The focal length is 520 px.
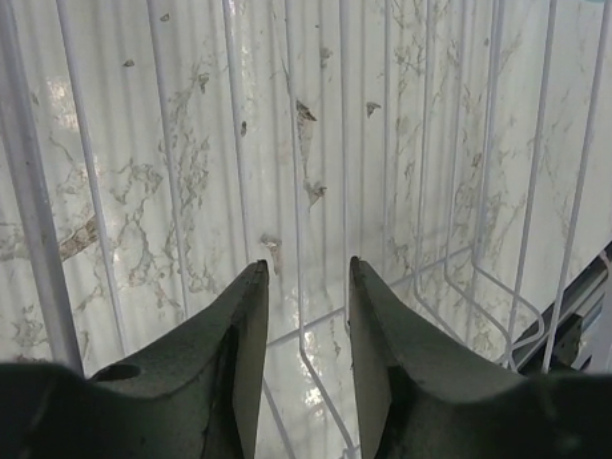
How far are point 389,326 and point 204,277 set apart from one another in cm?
16.5

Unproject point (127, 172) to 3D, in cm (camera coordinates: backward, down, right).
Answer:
(-20.6, -2.3, -7.1)

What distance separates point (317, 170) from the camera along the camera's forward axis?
0.901ft

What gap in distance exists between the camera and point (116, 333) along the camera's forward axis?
0.23 m

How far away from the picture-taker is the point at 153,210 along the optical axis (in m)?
0.22

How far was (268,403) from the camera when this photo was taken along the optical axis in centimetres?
30.3

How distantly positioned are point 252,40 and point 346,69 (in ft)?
0.20

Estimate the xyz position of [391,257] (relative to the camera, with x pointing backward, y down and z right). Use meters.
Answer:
(-0.342, 0.018, 0.056)

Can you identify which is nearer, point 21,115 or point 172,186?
point 21,115

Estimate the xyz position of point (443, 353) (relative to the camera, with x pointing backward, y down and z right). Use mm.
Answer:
(-82, 19, 21)

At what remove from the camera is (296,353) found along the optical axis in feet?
1.01

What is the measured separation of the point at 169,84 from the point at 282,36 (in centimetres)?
6.0

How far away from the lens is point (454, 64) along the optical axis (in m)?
0.33

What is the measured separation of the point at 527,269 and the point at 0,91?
0.46 m

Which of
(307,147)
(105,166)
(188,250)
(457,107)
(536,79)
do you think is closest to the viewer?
(105,166)

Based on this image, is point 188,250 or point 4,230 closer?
point 4,230

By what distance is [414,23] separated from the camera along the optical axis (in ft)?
0.95

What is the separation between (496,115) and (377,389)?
34.8 cm

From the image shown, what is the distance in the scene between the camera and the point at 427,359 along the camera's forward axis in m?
0.08

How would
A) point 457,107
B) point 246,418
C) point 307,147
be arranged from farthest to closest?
point 457,107 > point 307,147 > point 246,418

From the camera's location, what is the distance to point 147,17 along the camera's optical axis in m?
0.19

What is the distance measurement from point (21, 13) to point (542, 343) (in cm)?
57.2
